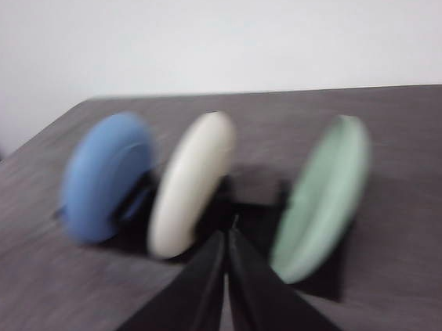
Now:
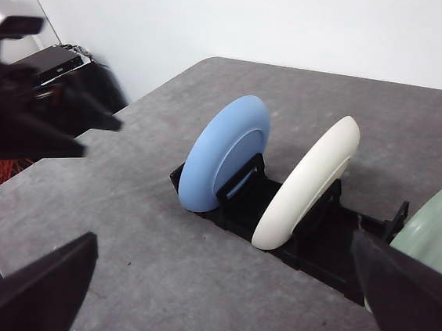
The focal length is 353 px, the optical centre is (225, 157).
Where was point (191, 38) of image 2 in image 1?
[65, 81]
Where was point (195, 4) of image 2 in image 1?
[62, 46]
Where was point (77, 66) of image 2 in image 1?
out of view
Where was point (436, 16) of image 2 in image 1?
[279, 26]
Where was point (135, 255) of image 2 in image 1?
[30, 311]
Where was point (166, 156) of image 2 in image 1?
[54, 201]
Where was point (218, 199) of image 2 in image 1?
[114, 224]
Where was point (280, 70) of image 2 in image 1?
[162, 96]
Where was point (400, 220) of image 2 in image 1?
[283, 197]
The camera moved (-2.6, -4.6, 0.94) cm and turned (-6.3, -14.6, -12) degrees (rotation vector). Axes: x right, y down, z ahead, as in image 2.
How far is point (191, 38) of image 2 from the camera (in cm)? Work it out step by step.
Same point in image 1: (65, 81)
Lens distortion: small
With the camera's turn undone = (65, 81) rotated by (6.3, 14.6, 12) degrees = (182, 25)
Parallax in y = 25 - 38 = -13 px
Pixels from centre = 25 - 157 = -132 px
Depth = (focal length × move down - pixels from centre × move ahead) / parallax = (353 × (-4.6) - (-132) × 0.94) / (-13) = (-1623.8 - (-124.08)) / (-13) = -1499.72 / (-13) = 115.4 cm
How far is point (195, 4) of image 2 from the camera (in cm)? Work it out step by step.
Same point in image 1: (62, 46)
Lens distortion: small
With the camera's turn undone = (62, 46) rotated by (6.3, 14.6, 12) degrees = (185, -10)
Parallax in y = -10 - 4 = -14 px
Pixels from centre = -10 - 157 = -167 px
Depth = (focal length × move down - pixels from centre × move ahead) / parallax = (353 × (-4.6) - (-167) × 0.94) / (-14) = (-1623.8 - (-156.98)) / (-14) = -1466.82 / (-14) = 104.8 cm
